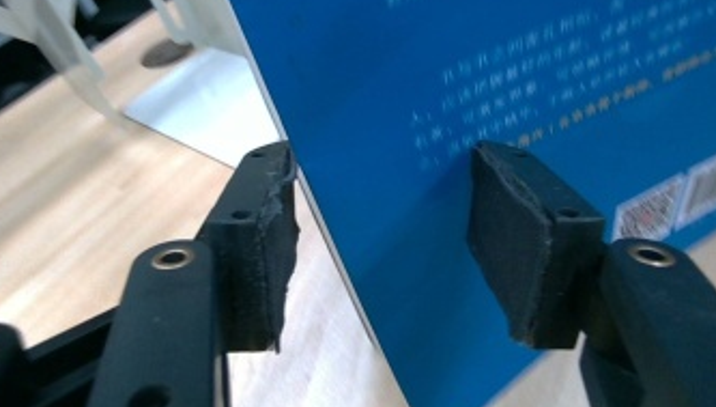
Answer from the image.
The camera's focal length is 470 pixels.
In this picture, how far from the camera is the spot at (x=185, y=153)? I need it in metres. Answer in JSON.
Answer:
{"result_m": 0.28}
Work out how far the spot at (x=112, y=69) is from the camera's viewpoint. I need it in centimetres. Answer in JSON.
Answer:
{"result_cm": 37}
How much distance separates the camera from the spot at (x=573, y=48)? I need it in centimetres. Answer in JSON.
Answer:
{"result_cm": 12}
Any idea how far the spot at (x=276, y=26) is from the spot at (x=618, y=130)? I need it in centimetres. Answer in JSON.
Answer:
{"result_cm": 10}
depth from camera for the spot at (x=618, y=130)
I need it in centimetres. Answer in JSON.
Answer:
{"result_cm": 13}
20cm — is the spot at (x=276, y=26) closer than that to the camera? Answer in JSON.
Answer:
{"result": true}
